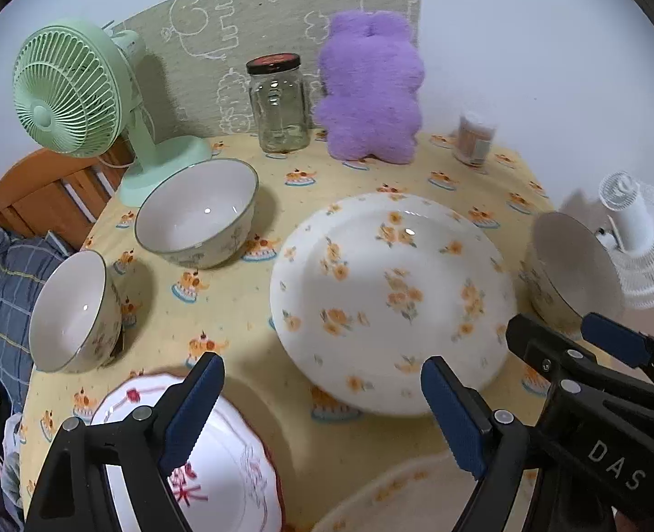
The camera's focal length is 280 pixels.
the red-rimmed plate at x=223, y=477 ↔ the scalloped floral plate at x=391, y=508 distance	4.8 inches
the red-rimmed plate at x=223, y=477 distance to camera	5.9 inches
3D distance between the purple plush toy at x=371, y=89 and point x=271, y=168	6.6 inches
